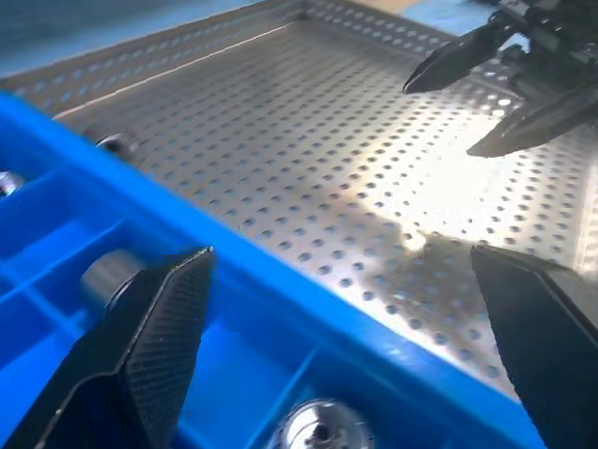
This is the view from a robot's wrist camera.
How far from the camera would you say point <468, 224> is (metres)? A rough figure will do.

about 0.28 m

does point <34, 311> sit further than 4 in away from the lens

yes

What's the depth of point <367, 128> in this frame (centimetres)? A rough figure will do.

about 35 cm

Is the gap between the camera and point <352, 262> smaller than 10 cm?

no

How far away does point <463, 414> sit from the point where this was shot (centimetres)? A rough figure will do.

about 12 cm

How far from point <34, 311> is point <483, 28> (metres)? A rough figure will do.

about 0.29 m

